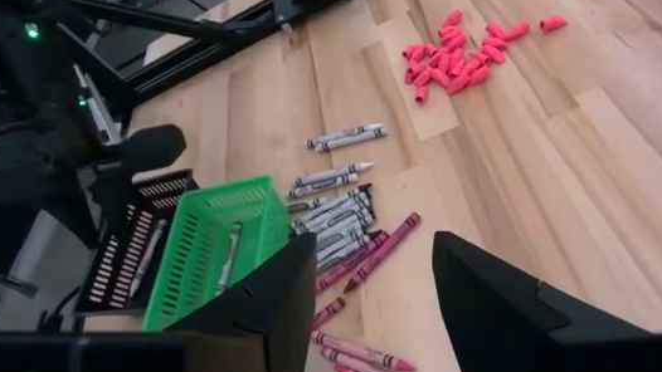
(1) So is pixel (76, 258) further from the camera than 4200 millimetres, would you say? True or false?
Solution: False
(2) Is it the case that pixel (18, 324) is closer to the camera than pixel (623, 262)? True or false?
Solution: False
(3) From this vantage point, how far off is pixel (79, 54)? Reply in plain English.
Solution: Around 611 millimetres.
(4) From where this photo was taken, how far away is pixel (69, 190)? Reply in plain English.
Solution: 343 millimetres.
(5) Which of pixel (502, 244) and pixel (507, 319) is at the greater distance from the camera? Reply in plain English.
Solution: Pixel (502, 244), by depth.
